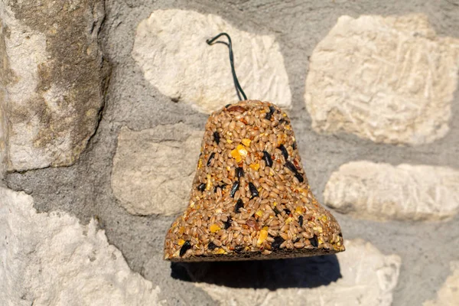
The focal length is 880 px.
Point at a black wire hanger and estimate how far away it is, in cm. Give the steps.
Pixel: (231, 63)
Edge pixels: (219, 34), (244, 99)
Span in pixels = √((244 − 219)² + (99 − 34)²) = 70 px
Actual span ≈ 4.8 cm
Depth = focal length × actual span / span in pixels = 880 × 4.8 / 70 = 60.3 cm
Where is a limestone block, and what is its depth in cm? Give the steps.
Pixel: (206, 63)
Edge pixels: (135, 40), (287, 83)
Span in pixels = √((287 − 135)² + (83 − 40)²) = 158 px
Actual span ≈ 10.6 cm
Depth = focal length × actual span / span in pixels = 880 × 10.6 / 158 = 59.0 cm
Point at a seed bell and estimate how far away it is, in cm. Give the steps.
Pixel: (250, 192)
Edge pixels: (224, 33), (258, 258)
Span in pixels = √((258 − 224)² + (258 − 33)²) = 228 px
Actual span ≈ 13.6 cm
Depth = focal length × actual span / span in pixels = 880 × 13.6 / 228 = 52.5 cm
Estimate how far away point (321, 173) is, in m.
0.601
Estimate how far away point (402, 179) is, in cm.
60.9
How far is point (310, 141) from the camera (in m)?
0.603
